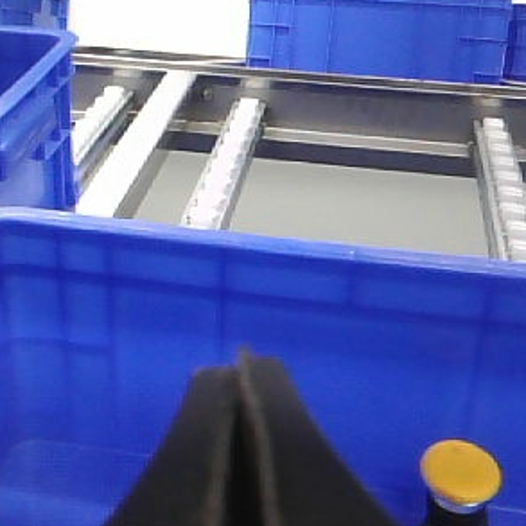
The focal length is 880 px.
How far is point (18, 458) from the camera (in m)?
0.528
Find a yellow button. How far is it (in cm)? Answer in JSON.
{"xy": [460, 469], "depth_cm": 42.9}
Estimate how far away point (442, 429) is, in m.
0.484
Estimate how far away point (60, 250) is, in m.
0.478
